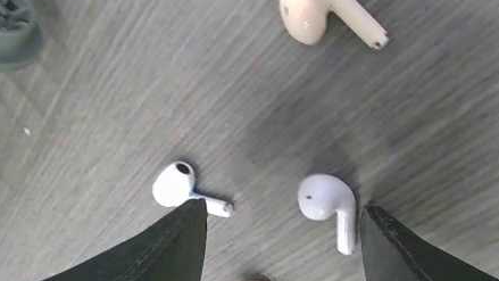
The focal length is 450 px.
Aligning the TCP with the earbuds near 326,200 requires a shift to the right.
